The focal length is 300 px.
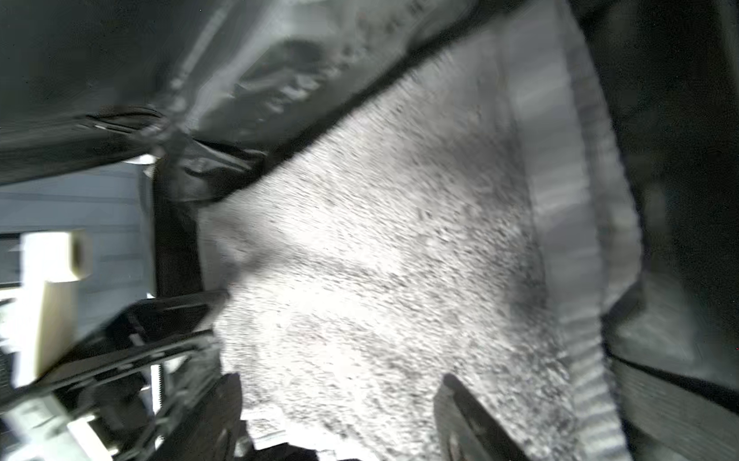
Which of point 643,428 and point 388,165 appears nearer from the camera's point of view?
point 643,428

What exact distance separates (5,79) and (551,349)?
29.5cm

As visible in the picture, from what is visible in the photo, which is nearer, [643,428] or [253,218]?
[643,428]

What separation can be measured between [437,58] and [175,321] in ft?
0.90

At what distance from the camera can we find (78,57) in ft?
0.51

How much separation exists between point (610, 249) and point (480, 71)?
7.6 centimetres

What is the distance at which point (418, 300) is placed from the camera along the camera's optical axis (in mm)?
155

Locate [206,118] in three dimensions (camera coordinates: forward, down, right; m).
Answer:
(0.227, -0.085, -0.133)

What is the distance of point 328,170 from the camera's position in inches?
7.35

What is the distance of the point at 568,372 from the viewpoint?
0.11m

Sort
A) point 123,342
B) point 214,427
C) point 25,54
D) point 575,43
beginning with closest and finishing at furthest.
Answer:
point 214,427
point 575,43
point 25,54
point 123,342

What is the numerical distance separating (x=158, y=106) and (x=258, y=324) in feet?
0.65

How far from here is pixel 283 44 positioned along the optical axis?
0.552 ft

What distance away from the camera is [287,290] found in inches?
8.92

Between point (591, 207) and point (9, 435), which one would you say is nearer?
point (591, 207)

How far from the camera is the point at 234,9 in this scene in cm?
16.5

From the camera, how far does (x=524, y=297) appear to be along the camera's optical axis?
0.394 feet

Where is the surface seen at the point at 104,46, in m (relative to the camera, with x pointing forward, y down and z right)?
(0.157, -0.102, -0.156)

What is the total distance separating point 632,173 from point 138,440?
24.5 centimetres

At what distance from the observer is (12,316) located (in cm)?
15.3

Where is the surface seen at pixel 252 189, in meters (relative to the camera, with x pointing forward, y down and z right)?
(0.237, -0.032, -0.099)

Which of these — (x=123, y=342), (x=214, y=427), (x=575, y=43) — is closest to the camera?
(x=214, y=427)

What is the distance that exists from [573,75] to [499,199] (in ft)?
0.14
